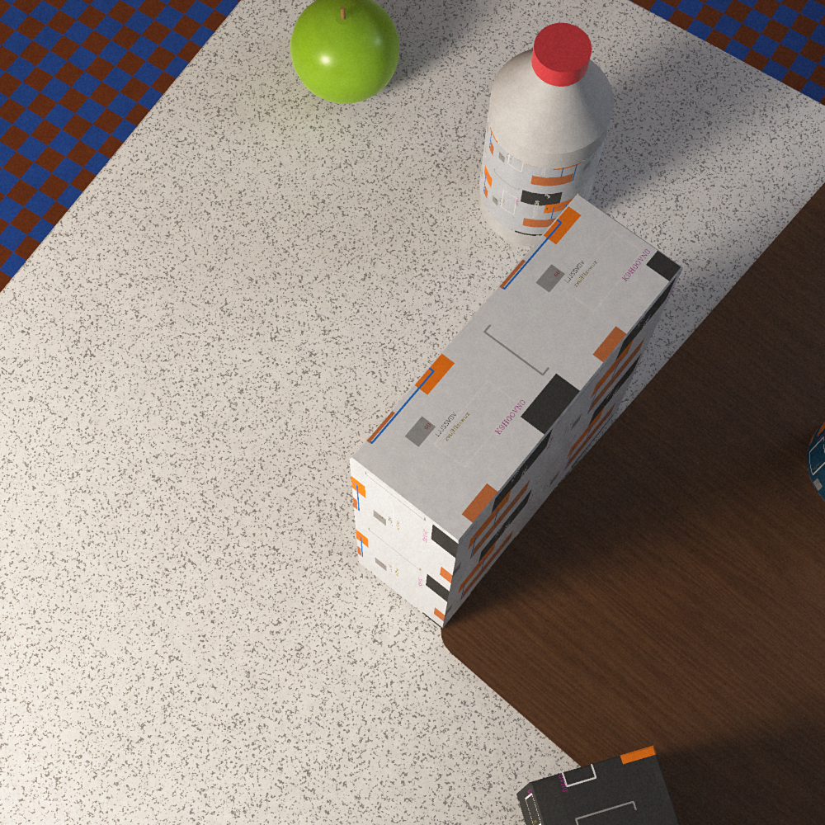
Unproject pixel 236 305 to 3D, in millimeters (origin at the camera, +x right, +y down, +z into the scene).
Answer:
(-107, -65, 841)

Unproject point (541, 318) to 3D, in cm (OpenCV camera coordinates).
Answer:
(5.8, -4.2, 62.7)

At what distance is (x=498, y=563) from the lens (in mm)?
789

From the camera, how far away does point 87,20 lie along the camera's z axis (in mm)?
1796

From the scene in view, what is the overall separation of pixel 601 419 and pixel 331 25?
28.9 cm

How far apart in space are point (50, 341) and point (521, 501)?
0.315m

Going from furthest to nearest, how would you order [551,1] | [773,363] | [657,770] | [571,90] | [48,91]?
[48,91] > [551,1] > [773,363] > [571,90] > [657,770]

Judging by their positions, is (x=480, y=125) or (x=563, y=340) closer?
(x=563, y=340)

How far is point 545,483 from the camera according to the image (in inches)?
29.25

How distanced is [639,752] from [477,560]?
0.123 metres

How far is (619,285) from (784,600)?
25.2cm

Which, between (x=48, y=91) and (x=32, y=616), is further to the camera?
(x=48, y=91)

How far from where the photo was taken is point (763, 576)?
78.9cm

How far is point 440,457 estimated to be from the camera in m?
0.604

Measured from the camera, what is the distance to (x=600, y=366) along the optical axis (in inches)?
24.39

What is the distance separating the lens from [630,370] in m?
0.735

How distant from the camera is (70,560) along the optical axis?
0.787 metres
